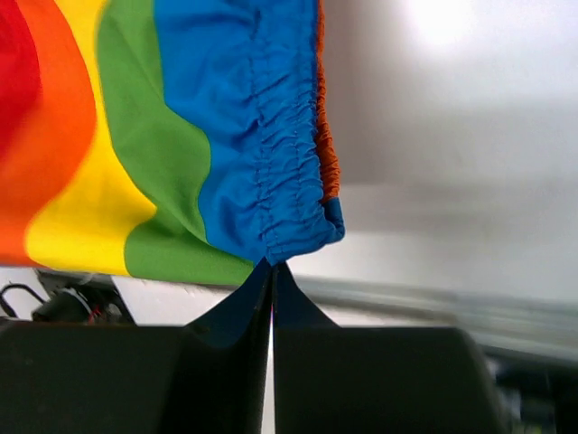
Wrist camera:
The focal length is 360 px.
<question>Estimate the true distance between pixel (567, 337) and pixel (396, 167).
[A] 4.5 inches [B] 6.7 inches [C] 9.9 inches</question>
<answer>B</answer>
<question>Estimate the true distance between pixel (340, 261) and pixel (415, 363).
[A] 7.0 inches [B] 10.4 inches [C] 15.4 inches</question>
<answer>B</answer>
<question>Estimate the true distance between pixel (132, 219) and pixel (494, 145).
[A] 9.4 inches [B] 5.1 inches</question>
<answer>A</answer>
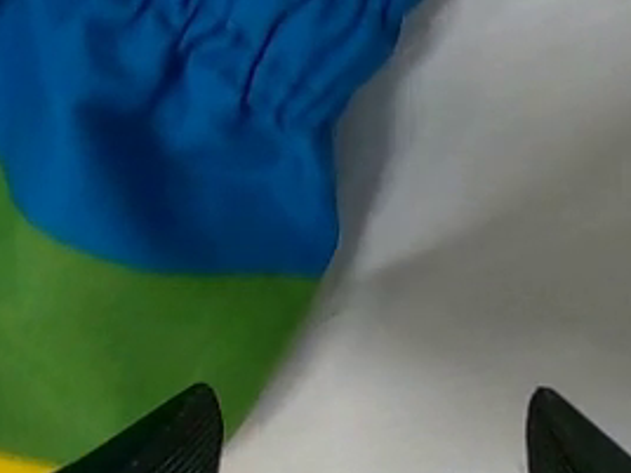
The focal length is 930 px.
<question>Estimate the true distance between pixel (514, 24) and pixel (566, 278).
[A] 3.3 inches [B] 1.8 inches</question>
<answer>B</answer>
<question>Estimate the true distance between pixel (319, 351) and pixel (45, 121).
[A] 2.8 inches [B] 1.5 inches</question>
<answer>A</answer>
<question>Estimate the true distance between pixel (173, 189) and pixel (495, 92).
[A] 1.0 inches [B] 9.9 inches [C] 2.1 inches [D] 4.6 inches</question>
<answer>C</answer>
